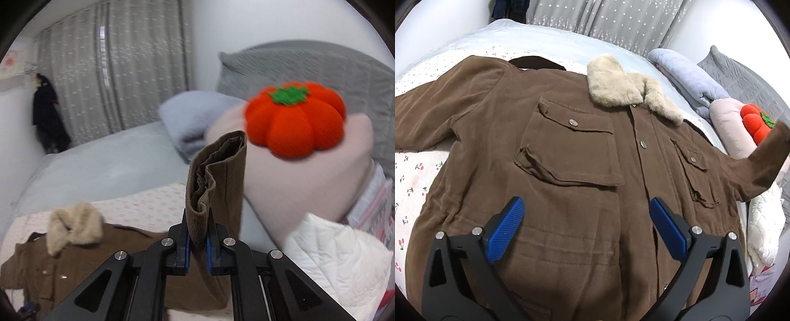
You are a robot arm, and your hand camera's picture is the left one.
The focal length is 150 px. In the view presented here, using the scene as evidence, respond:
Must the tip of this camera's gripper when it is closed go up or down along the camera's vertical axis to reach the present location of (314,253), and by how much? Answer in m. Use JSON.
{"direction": "down", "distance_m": 0.113}

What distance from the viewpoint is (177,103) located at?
103.3 centimetres

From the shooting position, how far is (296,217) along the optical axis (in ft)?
0.913

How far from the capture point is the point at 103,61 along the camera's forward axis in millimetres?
1329

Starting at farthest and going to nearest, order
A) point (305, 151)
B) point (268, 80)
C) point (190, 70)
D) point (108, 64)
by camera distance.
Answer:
point (190, 70), point (108, 64), point (268, 80), point (305, 151)

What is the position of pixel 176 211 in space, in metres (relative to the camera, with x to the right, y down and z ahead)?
(-0.075, 0.131, 0.505)

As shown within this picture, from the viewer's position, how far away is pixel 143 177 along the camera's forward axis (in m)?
0.679

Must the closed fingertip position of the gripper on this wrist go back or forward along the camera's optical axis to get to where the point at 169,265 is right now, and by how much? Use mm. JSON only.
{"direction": "back", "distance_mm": 67}

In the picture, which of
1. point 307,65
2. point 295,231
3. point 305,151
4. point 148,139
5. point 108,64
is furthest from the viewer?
point 108,64

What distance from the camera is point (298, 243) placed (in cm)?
23.2

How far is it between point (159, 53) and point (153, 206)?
2.156 meters

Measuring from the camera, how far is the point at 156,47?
1547 mm

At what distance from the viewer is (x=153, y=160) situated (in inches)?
31.69

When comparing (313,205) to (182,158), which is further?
(182,158)

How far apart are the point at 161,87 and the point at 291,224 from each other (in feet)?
7.386

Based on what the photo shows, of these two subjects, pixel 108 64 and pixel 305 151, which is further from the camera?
pixel 108 64

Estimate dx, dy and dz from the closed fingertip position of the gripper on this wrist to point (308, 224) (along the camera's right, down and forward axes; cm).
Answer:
(21.5, 6.4, 10.2)

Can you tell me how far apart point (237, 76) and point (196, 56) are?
45.14 inches

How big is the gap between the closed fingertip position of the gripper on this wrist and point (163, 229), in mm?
363

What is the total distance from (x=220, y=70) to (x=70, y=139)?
7.289ft

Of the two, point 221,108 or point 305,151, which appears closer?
point 305,151

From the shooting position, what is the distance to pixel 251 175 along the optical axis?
0.439m

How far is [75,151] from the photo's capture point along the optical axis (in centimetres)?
103.0

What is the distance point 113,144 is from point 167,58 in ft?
5.175

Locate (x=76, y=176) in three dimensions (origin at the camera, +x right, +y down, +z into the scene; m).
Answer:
(-0.747, 0.020, 0.712)

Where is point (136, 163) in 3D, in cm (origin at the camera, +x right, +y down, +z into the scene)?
(-34.0, -5.0, 78.2)

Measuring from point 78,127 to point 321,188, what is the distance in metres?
2.492
